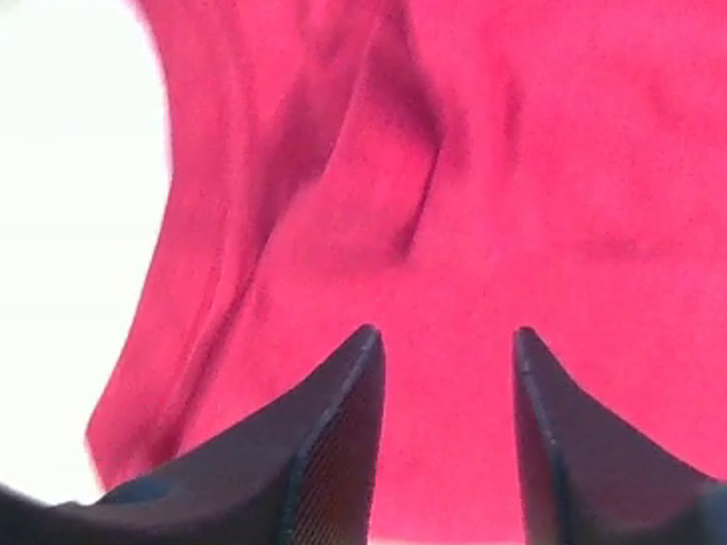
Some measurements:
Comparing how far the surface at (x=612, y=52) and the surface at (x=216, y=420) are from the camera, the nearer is the surface at (x=612, y=52).
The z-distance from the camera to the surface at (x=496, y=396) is 24 centimetres.
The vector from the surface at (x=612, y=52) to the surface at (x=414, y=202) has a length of 7 centimetres.
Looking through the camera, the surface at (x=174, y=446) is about 25 centimetres away.
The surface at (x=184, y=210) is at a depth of 23 centimetres.
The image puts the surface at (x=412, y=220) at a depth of 23 centimetres.
